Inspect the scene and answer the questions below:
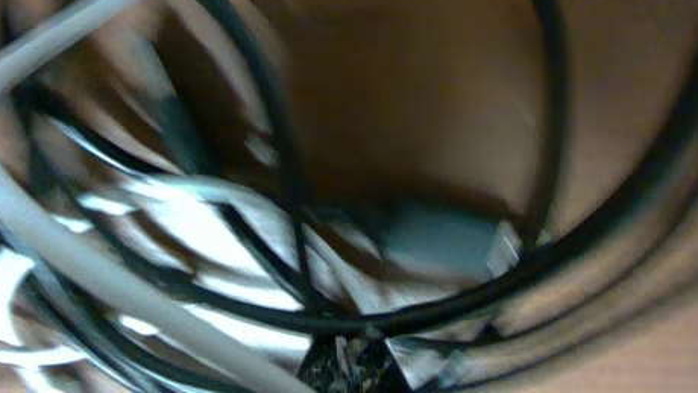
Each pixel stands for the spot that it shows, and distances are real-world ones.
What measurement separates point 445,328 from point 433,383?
0.02 meters

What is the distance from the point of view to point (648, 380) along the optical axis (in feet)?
0.45

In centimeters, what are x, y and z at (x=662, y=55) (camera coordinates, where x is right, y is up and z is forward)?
(7.0, 3.1, 11.1)

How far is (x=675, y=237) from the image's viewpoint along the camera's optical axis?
4.88 inches

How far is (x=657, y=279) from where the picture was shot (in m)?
0.13

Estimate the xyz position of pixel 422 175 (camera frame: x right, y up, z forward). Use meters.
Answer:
(0.017, 0.005, 0.116)

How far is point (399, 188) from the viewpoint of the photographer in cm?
11.6

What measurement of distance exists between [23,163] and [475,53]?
10.7 centimetres

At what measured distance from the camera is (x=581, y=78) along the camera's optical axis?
112 millimetres

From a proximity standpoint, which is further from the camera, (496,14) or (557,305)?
(557,305)

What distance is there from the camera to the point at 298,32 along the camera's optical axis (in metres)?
0.11

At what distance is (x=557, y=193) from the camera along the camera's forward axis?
0.12 meters

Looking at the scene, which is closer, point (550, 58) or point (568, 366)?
point (550, 58)

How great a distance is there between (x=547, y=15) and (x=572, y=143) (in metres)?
0.03

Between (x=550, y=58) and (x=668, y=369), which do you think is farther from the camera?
(x=668, y=369)

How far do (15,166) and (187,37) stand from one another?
0.05 meters

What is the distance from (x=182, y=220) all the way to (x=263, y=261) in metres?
0.02

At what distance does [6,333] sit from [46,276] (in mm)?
26

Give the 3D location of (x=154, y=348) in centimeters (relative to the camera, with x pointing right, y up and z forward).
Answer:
(-5.0, -3.9, 12.5)

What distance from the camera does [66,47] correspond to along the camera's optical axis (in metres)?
0.10

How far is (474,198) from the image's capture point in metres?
0.12
